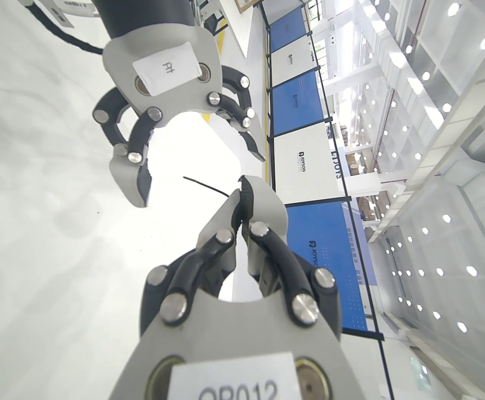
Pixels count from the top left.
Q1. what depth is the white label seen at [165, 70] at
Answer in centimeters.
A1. Somewhere near 11.2 centimeters.

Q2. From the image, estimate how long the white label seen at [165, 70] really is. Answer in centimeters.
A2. Roughly 4.0 centimeters at its longest.

